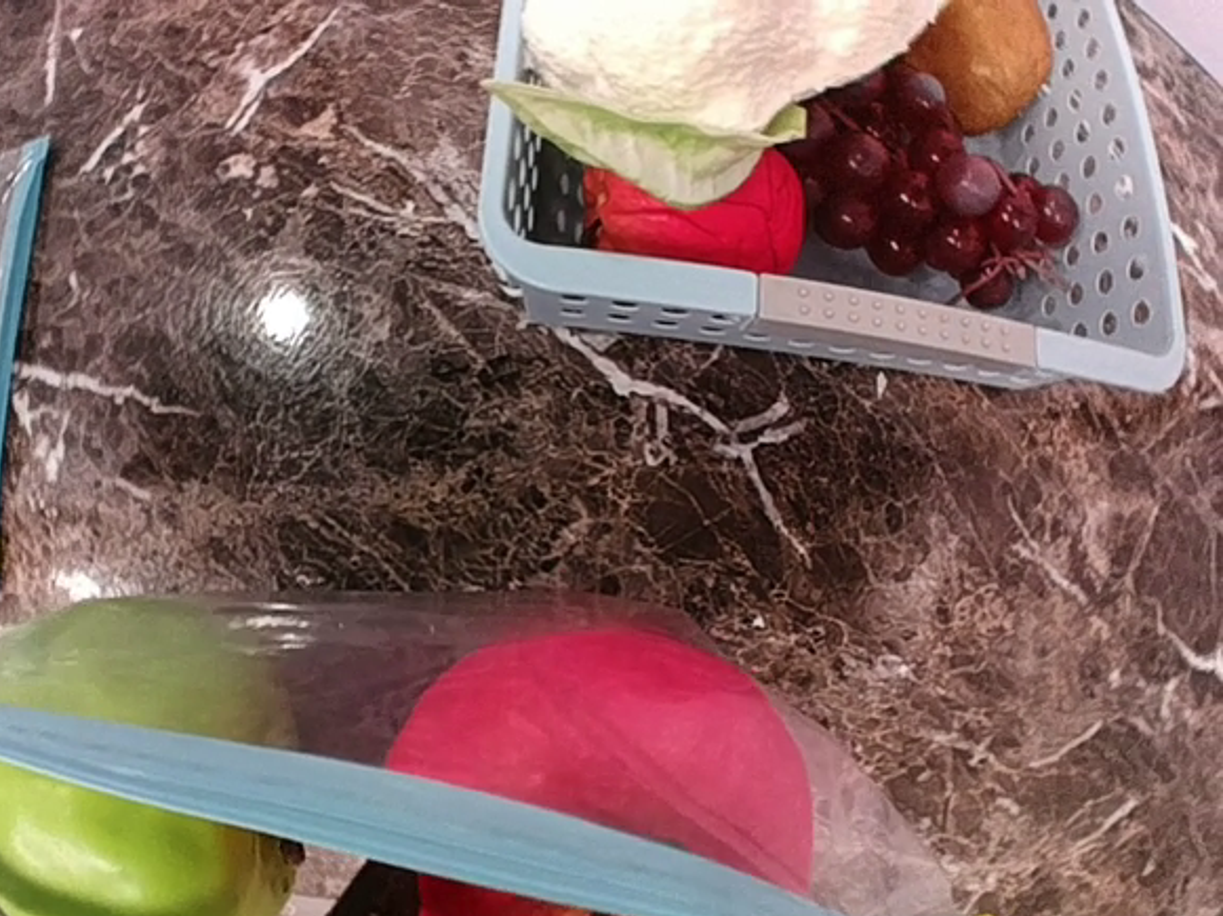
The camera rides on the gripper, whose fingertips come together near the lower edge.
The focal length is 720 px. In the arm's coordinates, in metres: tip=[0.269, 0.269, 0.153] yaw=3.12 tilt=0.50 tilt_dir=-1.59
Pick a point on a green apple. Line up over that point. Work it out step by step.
Green apple: at (135, 889)
Spot straight below the gripper: (533, 686)
Offset right in the image ≈ -0.061 m
Offset up in the image ≈ -0.007 m
Image right, in the arm's axes = (cos(yaw), sin(yaw)) = (cos(3.12), sin(3.12)) = (-1.000, 0.022)
Image up, in the arm's axes = (-sin(yaw), cos(yaw)) = (-0.022, -1.000)
Move = offset right × image right + offset up × image up = -0.061 × (-1.000, 0.022) + (-0.007) × (-0.022, -1.000) = (0.061, 0.006) m
New position = tip + move = (0.269, 0.269) + (0.061, 0.006) = (0.330, 0.275) m
Distance to move = √(0.061² + 0.006²) = 0.061 m
Lined up before moving (within 0.02 m)? 0.061 ≥ 0.02, so no
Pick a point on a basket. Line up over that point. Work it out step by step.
Basket: at (1038, 352)
Spot straight below the gripper: (533, 686)
Offset right in the image ≈ 0.131 m
Offset up in the image ≈ 0.094 m
Image right, in the arm's axes = (cos(yaw), sin(yaw)) = (cos(3.12), sin(3.12)) = (-1.000, 0.022)
Image up, in the arm's axes = (-sin(yaw), cos(yaw)) = (-0.022, -1.000)
Move = offset right × image right + offset up × image up = 0.131 × (-1.000, 0.022) + 0.094 × (-0.022, -1.000) = (-0.133, -0.091) m
New position = tip + move = (0.269, 0.269) + (-0.133, -0.091) = (0.136, 0.178) m
Distance to move = √((-0.133)² + (-0.091)²) = 0.161 m
Lined up before moving (within 0.02 m)? 0.161 ≥ 0.02, so no
